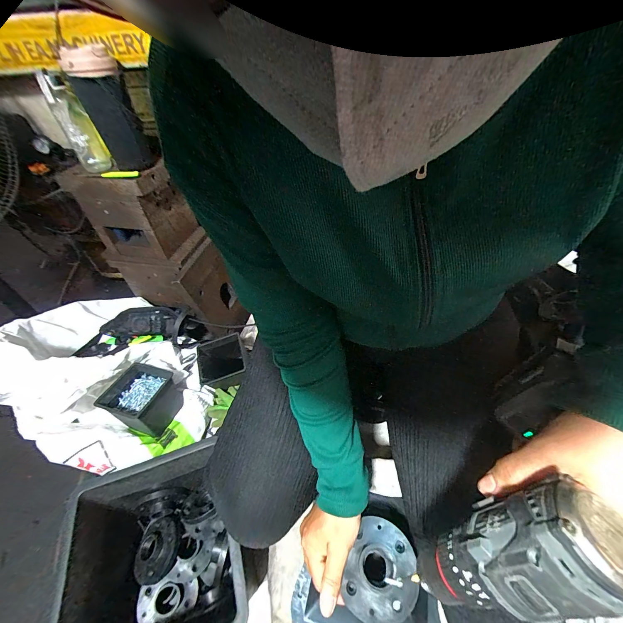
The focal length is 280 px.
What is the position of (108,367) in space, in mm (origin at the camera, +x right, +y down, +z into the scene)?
(-476, 132, 661)

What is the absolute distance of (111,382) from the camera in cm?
68.2

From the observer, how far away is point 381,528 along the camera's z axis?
1.176 ft

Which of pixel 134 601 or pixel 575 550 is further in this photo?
pixel 134 601

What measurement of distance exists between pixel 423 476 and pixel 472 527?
0.534 ft

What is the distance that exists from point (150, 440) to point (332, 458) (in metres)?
0.54

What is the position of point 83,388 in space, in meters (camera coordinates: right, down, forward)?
(-0.503, 0.169, 0.621)

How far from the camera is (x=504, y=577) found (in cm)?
16.6

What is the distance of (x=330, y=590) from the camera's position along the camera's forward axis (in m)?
0.32

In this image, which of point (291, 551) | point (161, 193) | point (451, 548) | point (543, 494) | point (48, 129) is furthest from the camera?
point (48, 129)

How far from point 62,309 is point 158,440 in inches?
17.39

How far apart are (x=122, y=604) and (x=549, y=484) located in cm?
68.2

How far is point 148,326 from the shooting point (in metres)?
0.76

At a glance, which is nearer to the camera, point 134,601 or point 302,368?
point 302,368

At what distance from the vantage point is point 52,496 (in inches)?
27.28

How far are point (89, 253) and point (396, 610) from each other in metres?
1.30

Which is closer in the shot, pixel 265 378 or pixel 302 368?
pixel 302 368

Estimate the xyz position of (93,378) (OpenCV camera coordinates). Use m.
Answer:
(-0.491, 0.150, 0.635)

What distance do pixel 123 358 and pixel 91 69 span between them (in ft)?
1.93

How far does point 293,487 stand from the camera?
362mm

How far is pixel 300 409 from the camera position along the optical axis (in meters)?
0.37

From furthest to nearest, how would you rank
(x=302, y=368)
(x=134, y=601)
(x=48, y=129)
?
(x=48, y=129) > (x=134, y=601) > (x=302, y=368)

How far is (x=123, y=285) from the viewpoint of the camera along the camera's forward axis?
1.20 meters
